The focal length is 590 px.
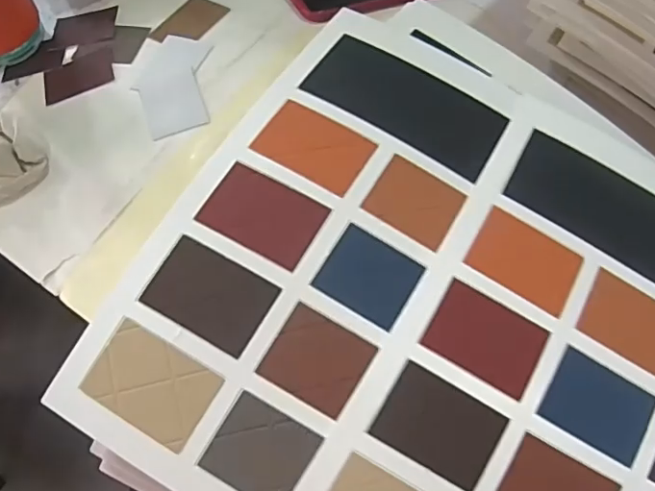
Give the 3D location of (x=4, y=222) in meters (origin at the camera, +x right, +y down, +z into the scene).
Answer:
(-0.264, -0.030, 0.439)

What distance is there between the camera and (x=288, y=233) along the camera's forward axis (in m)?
0.352

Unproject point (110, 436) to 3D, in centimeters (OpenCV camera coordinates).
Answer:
(-11.9, 10.1, 29.5)

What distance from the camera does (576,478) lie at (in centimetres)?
29.4

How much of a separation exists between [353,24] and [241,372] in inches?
11.02

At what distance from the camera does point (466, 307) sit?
0.342 meters

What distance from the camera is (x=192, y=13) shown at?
0.536 meters

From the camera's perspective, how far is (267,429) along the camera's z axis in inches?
11.91

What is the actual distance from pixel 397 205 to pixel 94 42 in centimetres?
35.5

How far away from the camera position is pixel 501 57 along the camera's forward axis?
439 millimetres

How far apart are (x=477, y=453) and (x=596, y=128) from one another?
0.871 ft

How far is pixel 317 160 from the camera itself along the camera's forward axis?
1.233ft

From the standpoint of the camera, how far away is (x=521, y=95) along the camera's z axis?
0.423 m

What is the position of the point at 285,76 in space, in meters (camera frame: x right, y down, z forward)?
(-0.028, -0.120, 0.407)

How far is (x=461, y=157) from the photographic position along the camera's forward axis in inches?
15.40
